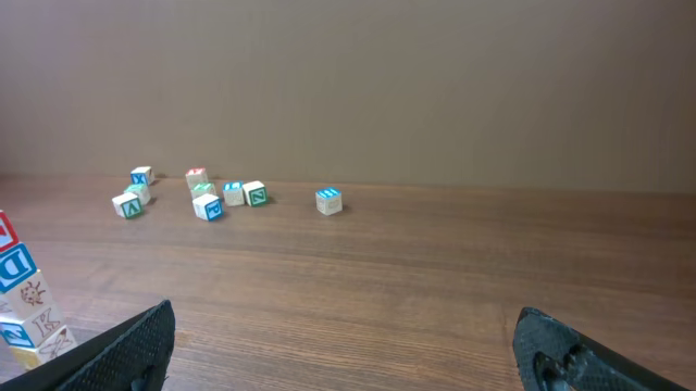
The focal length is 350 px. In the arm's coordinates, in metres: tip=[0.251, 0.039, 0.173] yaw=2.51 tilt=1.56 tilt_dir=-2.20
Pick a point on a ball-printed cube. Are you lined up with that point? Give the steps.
Ball-printed cube: at (330, 202)
Spot straight below the gripper: below the image
Offset right in the image ≈ -0.032 m
Offset up in the image ≈ 0.405 m
Image right, in the arm's axes = (cos(yaw), sin(yaw)) = (cos(2.51), sin(2.51)) = (-0.807, 0.590)
Image up, in the arm's axes = (-sin(yaw), cos(yaw)) = (-0.590, -0.807)
Move = offset right × image right + offset up × image up = -0.032 × (-0.807, 0.590) + 0.405 × (-0.590, -0.807) = (-0.213, -0.346) m
Target = tip + move = (0.251, 0.039) + (-0.213, -0.346) = (0.038, -0.307) m
Distance to move = √((-0.213)² + (-0.346)²) = 0.406 m
Lined up (within 0.02 m)? 0.406 ≥ 0.02, so no
